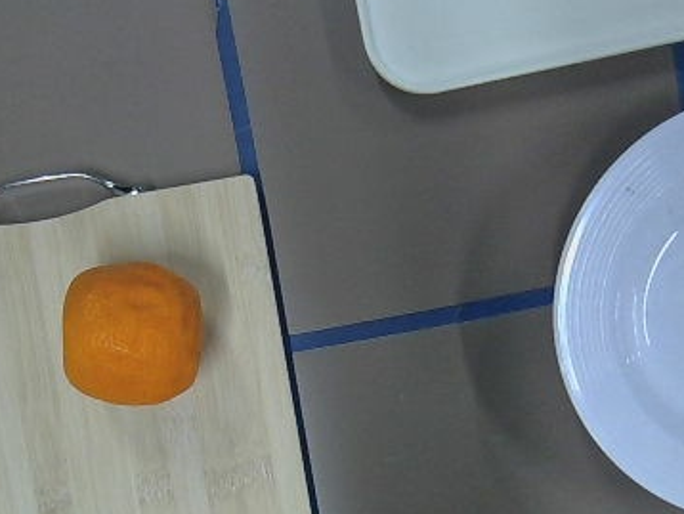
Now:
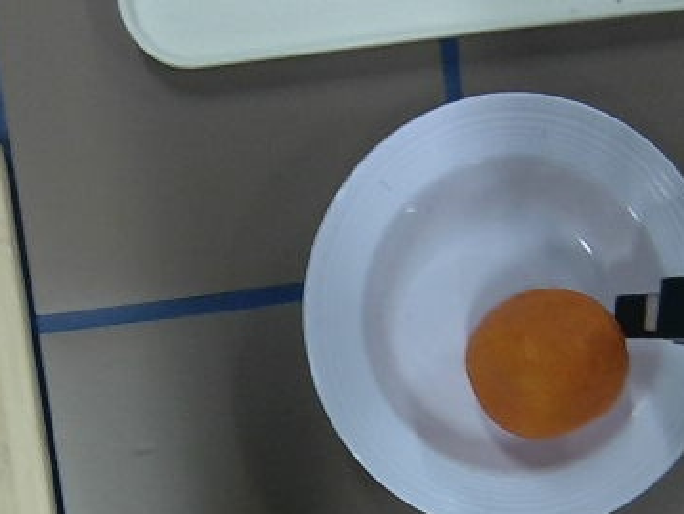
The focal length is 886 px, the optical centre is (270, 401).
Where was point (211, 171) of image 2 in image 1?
[448, 188]
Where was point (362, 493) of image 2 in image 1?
[604, 492]
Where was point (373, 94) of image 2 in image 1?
[605, 101]
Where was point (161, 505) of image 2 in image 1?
[410, 508]
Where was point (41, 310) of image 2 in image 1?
[292, 330]
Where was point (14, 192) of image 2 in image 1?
[264, 220]
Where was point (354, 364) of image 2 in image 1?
[601, 368]
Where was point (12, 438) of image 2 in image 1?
[274, 451]
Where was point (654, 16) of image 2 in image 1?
out of view
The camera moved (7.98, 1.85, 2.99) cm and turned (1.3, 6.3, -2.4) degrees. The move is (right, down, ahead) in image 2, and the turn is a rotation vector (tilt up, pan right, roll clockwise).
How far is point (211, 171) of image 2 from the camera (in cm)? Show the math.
Match in image 1: (448, 188)
Lens distortion: small
Corrected for the turn = (448, 188) rotated by (-1.3, -6.3, 2.4) degrees = (356, 218)
Disparity in x = 356 - 211 = 145 px
Pixels from centre = 356 - 270 = 86 px
Depth = (focal length * move right - pixels from centre * move ahead) / disparity = (886 * 7.98 - 86 * 2.99) / 145 = (7070.28 - 257.14) / 145 = 6813.14 / 145 = 47.0 cm
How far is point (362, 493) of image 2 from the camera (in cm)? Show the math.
Match in image 1: (604, 492)
Lens distortion: small
Corrected for the turn = (604, 492) rotated by (-1.3, -6.3, 2.4) degrees = (493, 520)
Disparity in x = 493 - 362 = 131 px
Pixels from centre = 493 - 270 = 223 px
Depth = (focal length * move right - pixels from centre * move ahead) / disparity = (886 * 7.98 - 223 * 2.99) / 131 = (7070.28 - 666.77) / 131 = 6403.51 / 131 = 48.9 cm
